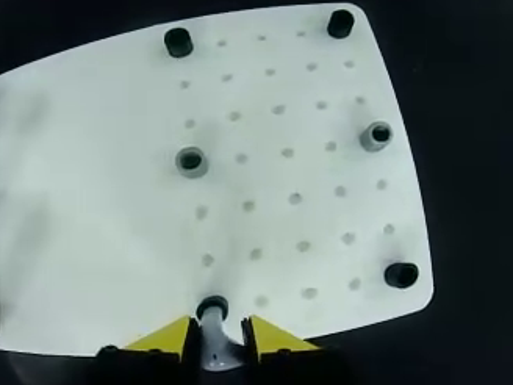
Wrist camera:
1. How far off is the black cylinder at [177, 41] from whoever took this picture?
roughly 13.8 cm
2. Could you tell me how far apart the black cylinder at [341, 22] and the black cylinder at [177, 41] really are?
roughly 7.9 cm
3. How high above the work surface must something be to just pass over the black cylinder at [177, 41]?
roughly 1.7 cm
